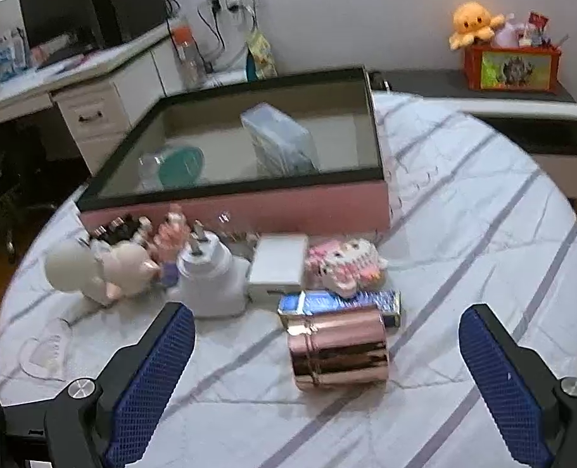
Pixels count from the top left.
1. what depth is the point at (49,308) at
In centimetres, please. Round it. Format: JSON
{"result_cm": 31}
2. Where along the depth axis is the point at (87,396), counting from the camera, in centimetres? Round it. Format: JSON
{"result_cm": 7}
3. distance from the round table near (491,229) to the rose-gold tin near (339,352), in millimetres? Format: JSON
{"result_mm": 168}
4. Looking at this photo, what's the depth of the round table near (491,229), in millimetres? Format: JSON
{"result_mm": 278}
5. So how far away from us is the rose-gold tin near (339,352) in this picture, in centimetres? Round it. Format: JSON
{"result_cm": 20}
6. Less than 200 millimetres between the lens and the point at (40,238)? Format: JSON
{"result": false}
